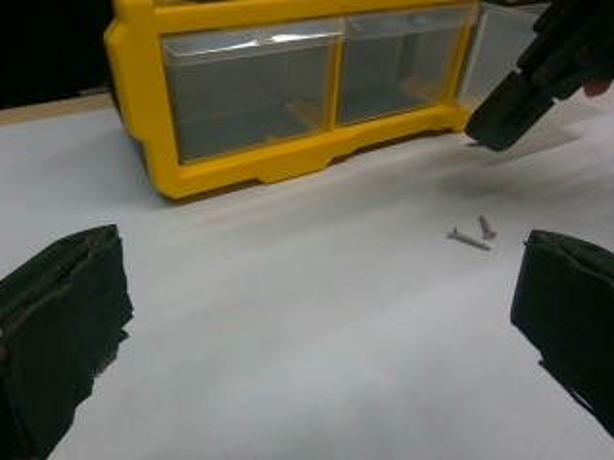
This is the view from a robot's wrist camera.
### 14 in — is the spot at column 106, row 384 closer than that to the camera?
yes

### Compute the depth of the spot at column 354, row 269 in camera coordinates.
about 9.6 in

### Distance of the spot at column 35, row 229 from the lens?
about 10.0 in

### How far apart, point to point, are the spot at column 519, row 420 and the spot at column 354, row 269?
about 4.2 in

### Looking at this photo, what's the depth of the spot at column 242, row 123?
about 11.0 in

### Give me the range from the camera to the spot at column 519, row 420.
about 7.0 in

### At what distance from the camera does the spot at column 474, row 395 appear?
about 7.3 in

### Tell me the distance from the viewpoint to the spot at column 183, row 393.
about 7.0 in

